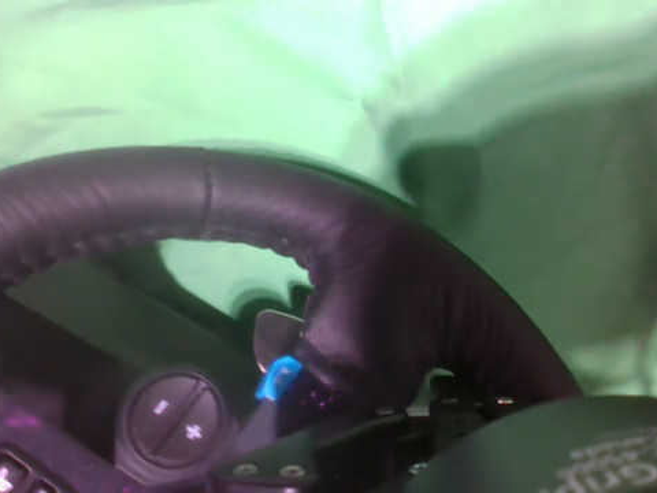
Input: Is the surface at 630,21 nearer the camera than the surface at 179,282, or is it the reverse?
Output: surface at 630,21
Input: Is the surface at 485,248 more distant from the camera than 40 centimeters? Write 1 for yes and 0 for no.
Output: 0
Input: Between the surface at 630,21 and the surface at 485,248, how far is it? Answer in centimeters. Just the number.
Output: 11.3
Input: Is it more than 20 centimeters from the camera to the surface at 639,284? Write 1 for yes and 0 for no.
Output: 1
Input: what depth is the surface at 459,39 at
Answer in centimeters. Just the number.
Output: 26.5
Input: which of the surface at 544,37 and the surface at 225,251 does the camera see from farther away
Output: surface at 225,251
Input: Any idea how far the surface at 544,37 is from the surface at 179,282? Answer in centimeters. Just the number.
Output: 20.7
